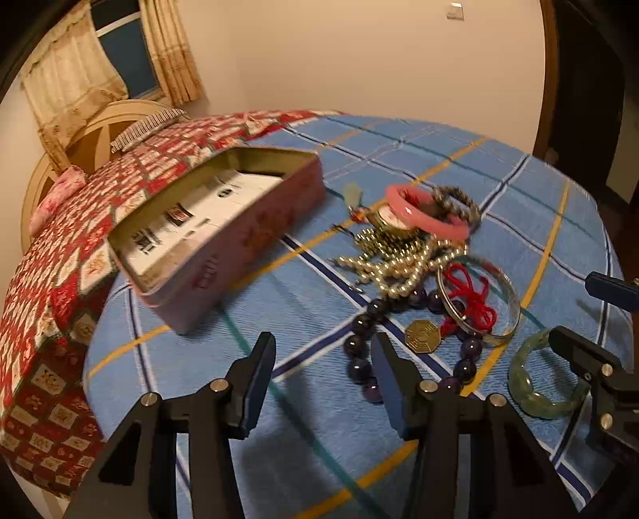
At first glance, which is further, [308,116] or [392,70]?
[392,70]

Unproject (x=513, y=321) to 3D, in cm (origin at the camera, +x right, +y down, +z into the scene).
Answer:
(12.5, 3.1, 12.3)

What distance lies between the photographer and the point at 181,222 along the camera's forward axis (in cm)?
23.9

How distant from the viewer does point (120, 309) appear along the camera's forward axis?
172 mm

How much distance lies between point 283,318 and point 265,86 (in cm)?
220.8

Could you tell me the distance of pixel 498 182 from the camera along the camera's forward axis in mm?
217

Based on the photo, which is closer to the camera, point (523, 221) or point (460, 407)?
point (460, 407)

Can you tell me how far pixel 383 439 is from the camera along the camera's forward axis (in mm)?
98

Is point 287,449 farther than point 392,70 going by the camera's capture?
No

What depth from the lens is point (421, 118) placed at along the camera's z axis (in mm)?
1045

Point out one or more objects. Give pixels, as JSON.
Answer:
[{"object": "pink bangle", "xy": [427, 214]}, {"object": "dark bead bracelet", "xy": [360, 359]}]

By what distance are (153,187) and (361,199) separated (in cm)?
39.6

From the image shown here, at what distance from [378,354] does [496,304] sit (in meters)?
0.101

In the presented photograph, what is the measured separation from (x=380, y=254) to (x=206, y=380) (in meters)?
0.146

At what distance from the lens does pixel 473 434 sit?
6.1cm

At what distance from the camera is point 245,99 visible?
1854 mm

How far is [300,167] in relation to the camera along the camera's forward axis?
0.642 ft

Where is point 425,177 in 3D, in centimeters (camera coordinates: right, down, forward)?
(11.5, -10.9, 24.1)
